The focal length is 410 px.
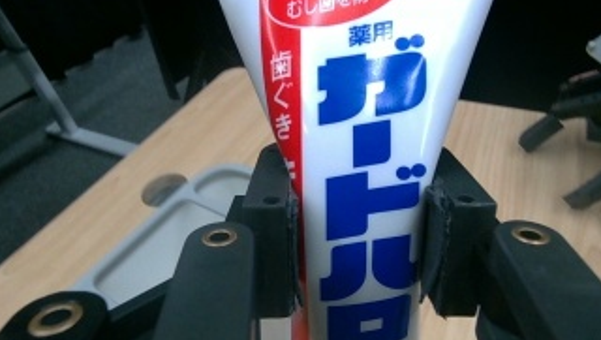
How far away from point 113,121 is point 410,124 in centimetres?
184.0

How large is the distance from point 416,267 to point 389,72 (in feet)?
0.15

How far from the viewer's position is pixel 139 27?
7.790 ft

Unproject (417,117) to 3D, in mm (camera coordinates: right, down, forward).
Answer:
(24, -11, 83)

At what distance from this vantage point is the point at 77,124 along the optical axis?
1.75m

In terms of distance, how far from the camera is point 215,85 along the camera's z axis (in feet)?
1.92

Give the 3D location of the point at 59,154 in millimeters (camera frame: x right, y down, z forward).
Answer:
(-918, -57, 1603)

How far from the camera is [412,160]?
0.09m

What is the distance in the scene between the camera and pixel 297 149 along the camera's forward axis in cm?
8.7

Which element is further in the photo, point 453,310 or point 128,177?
point 128,177

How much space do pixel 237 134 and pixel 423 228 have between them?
42.1 centimetres

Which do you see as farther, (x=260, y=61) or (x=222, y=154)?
(x=222, y=154)

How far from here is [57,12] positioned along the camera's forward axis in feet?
6.52

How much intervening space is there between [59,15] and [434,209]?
7.724ft

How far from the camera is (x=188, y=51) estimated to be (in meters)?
1.39

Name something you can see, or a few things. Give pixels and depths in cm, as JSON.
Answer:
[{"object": "toothpaste tube", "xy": [367, 141], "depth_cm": 8.4}]

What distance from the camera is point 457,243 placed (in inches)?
3.11

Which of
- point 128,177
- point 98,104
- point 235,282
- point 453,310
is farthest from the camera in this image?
point 98,104
